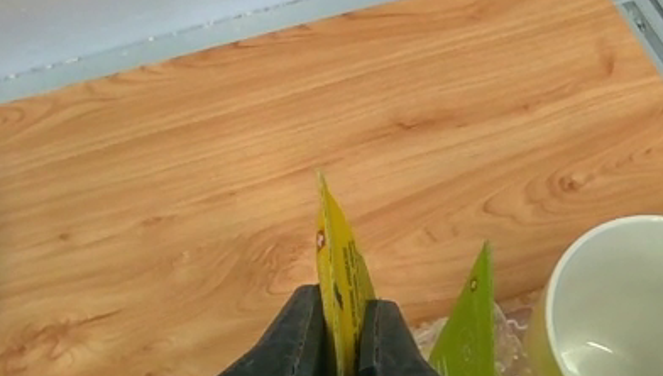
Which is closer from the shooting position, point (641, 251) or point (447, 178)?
point (641, 251)

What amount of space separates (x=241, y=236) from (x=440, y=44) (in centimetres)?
16.5

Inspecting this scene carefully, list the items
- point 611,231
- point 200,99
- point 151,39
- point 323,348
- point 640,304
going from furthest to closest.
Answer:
point 151,39 → point 200,99 → point 640,304 → point 611,231 → point 323,348

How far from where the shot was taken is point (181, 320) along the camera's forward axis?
1.148 ft

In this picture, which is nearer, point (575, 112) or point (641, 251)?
point (641, 251)

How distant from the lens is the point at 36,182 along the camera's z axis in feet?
1.29

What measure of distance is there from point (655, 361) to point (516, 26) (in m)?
0.22

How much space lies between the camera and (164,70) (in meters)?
0.43

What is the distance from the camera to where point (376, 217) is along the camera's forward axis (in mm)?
373

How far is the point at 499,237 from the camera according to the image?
14.33 inches

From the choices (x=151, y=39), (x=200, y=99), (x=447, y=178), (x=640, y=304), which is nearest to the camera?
(x=640, y=304)

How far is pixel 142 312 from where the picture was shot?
353mm

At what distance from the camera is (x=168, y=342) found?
34.5 cm

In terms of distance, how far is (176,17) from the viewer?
0.45m

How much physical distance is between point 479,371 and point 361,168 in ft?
0.68

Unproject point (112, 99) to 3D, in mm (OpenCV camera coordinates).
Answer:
(-122, -49, 418)

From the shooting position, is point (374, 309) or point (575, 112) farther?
point (575, 112)

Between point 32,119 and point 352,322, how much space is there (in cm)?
34.3

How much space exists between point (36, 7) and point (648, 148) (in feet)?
1.13

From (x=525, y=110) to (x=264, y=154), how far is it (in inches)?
5.77

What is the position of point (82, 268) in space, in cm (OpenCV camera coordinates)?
(-12.3, 4.0, 36.6)

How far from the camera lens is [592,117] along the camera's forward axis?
0.40 meters

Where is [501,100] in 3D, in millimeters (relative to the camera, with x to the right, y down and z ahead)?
(96, -49, 406)
